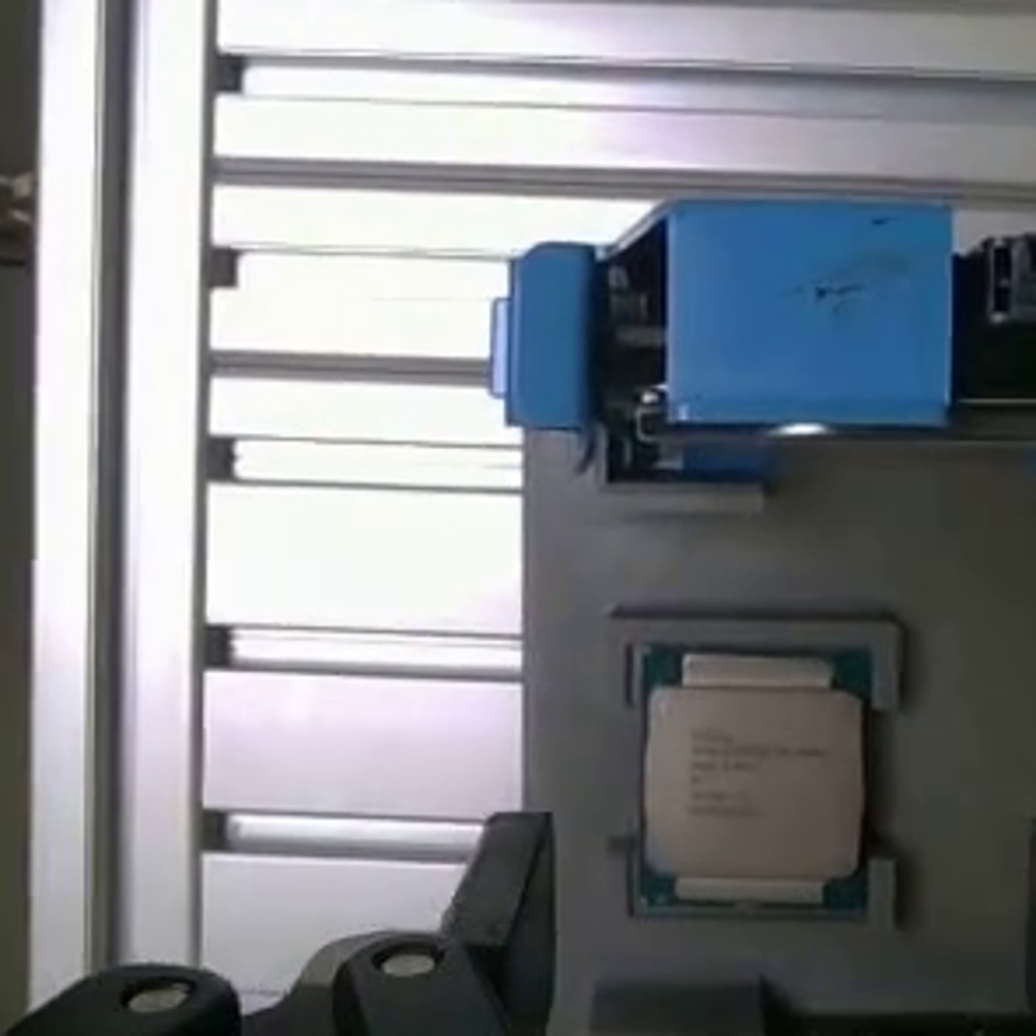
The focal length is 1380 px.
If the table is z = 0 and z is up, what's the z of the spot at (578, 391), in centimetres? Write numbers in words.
seventeen centimetres
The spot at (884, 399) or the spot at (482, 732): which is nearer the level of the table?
the spot at (482, 732)
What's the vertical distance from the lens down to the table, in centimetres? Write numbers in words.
twenty-nine centimetres
